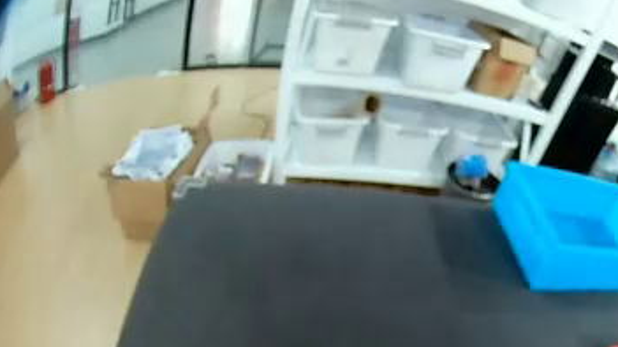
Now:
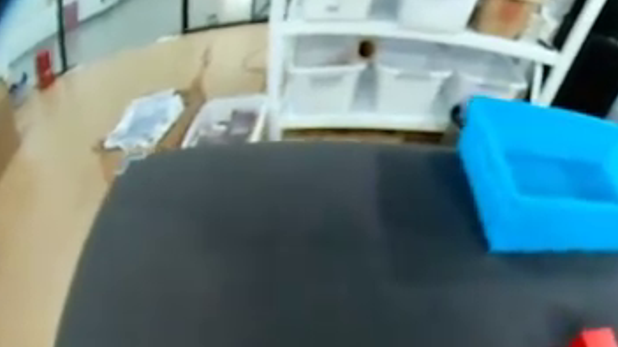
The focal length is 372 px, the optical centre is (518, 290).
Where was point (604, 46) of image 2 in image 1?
[588, 105]
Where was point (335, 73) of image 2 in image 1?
[340, 125]
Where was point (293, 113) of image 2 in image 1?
[298, 162]
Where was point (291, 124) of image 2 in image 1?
[296, 172]
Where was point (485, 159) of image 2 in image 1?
[523, 214]
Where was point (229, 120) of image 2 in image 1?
[235, 163]
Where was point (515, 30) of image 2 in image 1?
[508, 91]
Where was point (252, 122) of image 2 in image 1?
[259, 167]
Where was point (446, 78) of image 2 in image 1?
[443, 135]
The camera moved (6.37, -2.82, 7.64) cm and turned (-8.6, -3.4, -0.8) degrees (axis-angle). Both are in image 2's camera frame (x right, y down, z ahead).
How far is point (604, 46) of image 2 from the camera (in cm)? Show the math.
In image 1: (588, 105)
Lens distortion: too large to triangulate
Estimated depth ≈ 137.6 cm
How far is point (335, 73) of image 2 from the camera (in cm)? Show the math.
In image 1: (340, 125)
Lens distortion: too large to triangulate
Estimated depth ≈ 106.0 cm
